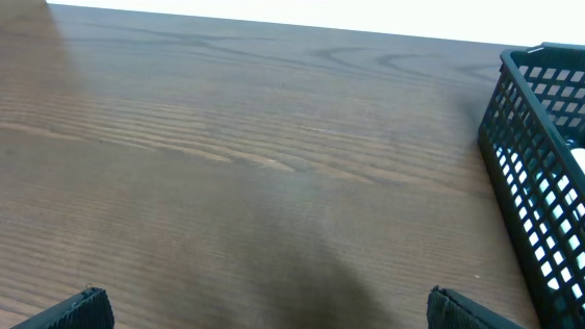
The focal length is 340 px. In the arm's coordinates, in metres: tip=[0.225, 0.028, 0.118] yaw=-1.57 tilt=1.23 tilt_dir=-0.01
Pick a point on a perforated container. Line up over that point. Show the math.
Perforated container: at (539, 119)
Going straight down, the gripper lands: below the image
Error right in the image ≈ 0.196 m
Error up in the image ≈ 0.159 m
Image right, in the arm's axes = (cos(yaw), sin(yaw)) = (cos(-1.57), sin(-1.57)) = (0.001, -1.000)
Image up, in the arm's axes = (-sin(yaw), cos(yaw)) = (1.000, 0.001)
Move = error right · image right + error up · image up = 0.196 · (0.001, -1.000) + 0.159 · (1.000, 0.001) = (0.159, -0.196) m
Target = tip + move = (0.225, 0.028) + (0.159, -0.196) = (0.384, -0.168) m
Distance to move = √(0.159² + (-0.196)²) = 0.252 m
Lined up before the move (within 0.02 m)? 0.252 ≥ 0.02, so no
